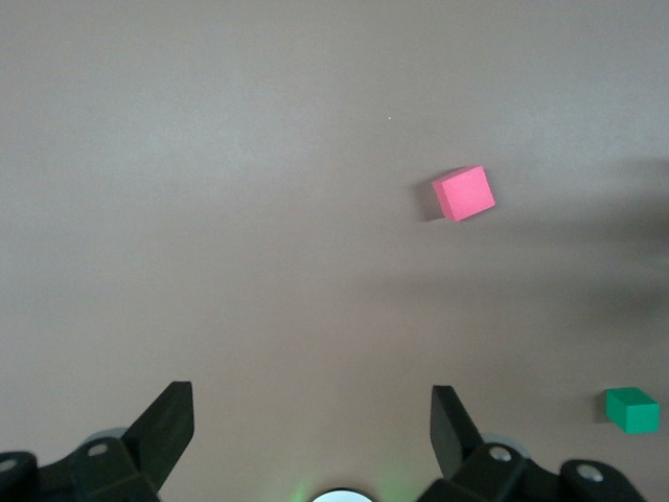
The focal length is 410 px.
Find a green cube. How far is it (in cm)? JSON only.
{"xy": [632, 409], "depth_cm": 62.7}
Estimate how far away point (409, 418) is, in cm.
68.8
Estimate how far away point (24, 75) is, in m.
0.587
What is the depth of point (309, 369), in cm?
67.4
